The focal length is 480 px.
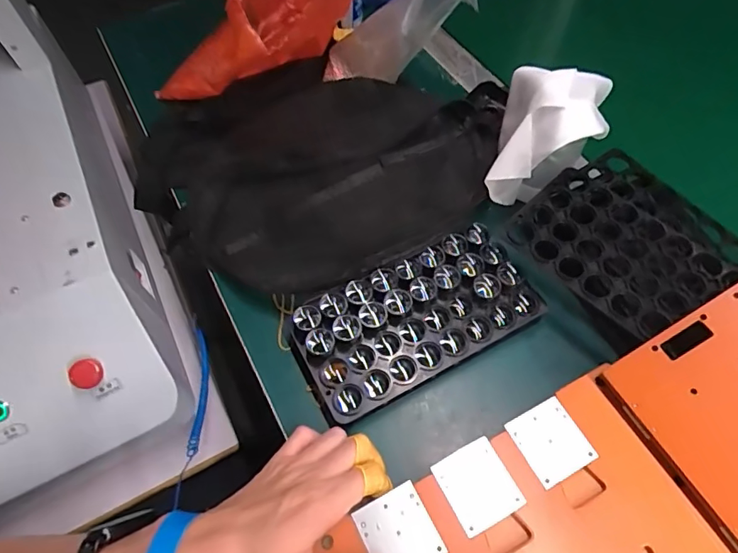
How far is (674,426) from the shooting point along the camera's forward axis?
316mm

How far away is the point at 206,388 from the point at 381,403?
336 mm

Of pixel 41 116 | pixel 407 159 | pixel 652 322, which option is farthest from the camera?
pixel 41 116

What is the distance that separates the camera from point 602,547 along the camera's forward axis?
0.302 meters

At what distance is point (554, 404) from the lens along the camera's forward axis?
0.345 meters

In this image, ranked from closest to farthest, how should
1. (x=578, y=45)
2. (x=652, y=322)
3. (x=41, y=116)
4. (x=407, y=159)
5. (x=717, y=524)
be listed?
1. (x=717, y=524)
2. (x=652, y=322)
3. (x=407, y=159)
4. (x=41, y=116)
5. (x=578, y=45)

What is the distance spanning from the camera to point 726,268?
36.9 centimetres

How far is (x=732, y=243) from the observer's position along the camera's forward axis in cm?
38.7

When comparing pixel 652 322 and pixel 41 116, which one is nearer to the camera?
pixel 652 322

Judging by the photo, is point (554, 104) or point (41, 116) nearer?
point (554, 104)

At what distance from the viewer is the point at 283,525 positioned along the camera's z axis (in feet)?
0.970

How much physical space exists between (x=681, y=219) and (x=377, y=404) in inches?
11.54

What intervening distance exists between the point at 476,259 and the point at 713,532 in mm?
239

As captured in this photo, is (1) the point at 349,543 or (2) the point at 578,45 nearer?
(1) the point at 349,543

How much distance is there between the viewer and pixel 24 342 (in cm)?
46.4

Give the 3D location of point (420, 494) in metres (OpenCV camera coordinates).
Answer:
(0.034, 0.144, 0.319)

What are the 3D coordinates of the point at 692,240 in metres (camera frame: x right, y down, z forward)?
(0.257, -0.029, 0.384)

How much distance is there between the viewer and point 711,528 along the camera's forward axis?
0.300m

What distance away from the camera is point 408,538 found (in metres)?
0.307

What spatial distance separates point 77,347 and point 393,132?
382 mm

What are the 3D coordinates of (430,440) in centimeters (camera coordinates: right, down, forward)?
(4.7, 12.5, 36.8)

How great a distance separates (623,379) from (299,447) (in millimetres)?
232

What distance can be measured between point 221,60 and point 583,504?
1.451ft
